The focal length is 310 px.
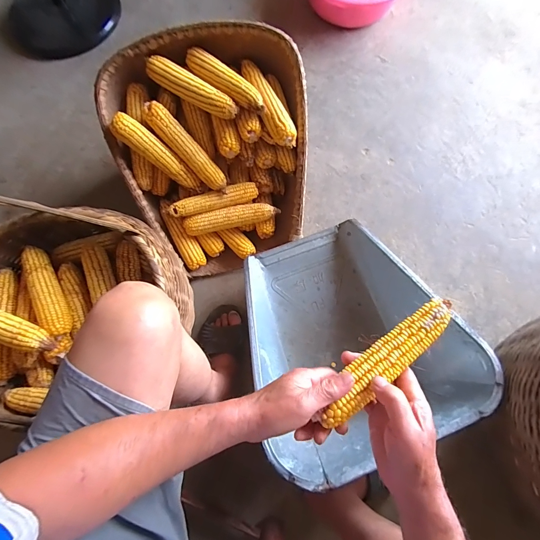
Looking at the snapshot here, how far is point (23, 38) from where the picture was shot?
94.0 cm

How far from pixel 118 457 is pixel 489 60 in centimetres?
139.6

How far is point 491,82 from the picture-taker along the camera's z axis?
98.2cm

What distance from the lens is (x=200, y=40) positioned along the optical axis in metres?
0.654

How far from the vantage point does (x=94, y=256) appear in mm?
621

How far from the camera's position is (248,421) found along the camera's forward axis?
0.326 metres

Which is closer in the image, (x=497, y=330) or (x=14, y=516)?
(x=14, y=516)

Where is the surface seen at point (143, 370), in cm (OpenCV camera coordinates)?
(-13.7, 10.8, 33.8)

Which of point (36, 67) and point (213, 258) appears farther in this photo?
point (36, 67)

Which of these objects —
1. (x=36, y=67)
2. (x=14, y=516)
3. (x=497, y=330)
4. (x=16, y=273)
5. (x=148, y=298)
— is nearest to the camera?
(x=14, y=516)

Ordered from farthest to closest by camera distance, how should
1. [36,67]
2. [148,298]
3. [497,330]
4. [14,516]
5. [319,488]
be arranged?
[36,67] → [497,330] → [319,488] → [148,298] → [14,516]

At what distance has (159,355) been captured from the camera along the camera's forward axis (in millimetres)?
352

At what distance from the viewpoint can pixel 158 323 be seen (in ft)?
1.151

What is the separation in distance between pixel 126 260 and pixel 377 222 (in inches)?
25.18

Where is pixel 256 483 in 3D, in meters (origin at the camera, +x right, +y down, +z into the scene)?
(-0.032, 0.504, 0.739)

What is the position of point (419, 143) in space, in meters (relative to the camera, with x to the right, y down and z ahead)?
(0.442, -0.373, 0.926)

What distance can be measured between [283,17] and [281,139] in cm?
69.8

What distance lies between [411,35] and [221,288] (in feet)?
3.365

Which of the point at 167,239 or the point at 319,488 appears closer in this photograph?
the point at 319,488

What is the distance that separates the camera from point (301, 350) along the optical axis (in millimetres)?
752

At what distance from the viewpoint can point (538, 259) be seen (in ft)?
2.728

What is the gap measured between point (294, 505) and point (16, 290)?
2.442ft

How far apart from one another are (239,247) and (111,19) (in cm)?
88.9
